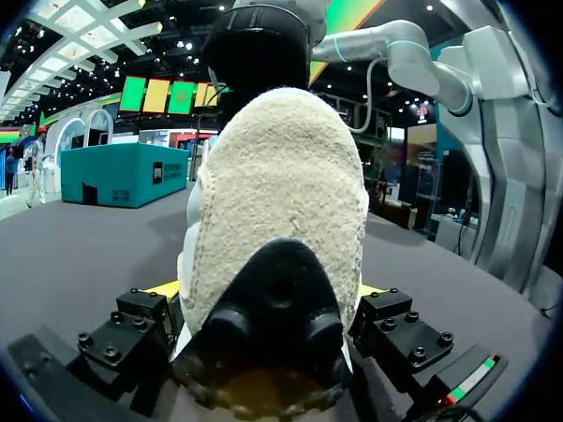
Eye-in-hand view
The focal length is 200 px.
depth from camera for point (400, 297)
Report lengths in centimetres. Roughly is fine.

7 centimetres.

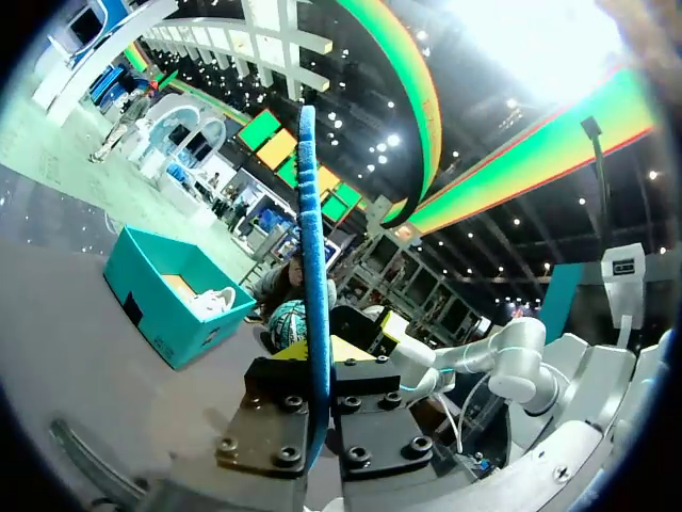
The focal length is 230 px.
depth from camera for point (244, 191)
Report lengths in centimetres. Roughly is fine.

671 centimetres.

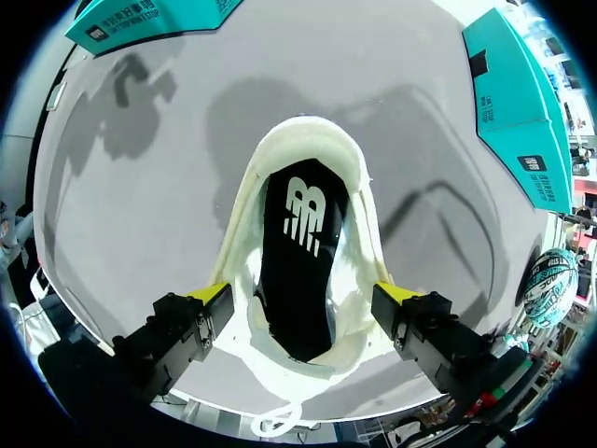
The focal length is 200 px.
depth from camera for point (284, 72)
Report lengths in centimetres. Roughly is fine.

17 centimetres.

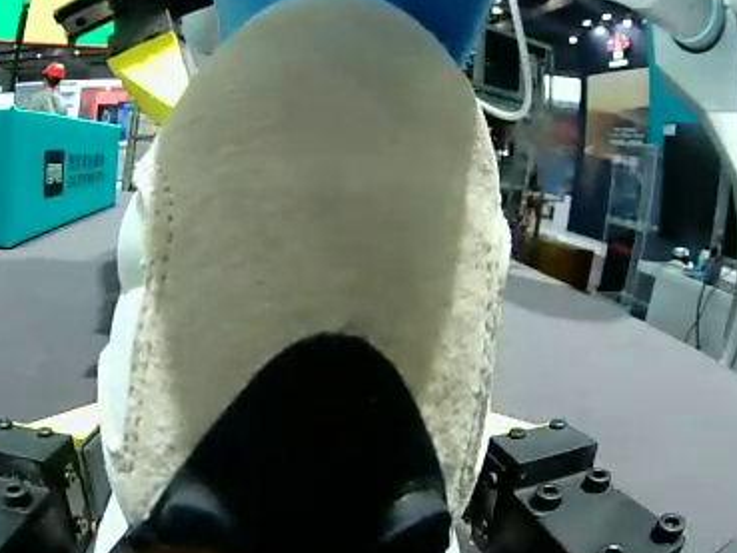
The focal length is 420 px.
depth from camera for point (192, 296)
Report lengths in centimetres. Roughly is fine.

5 centimetres.

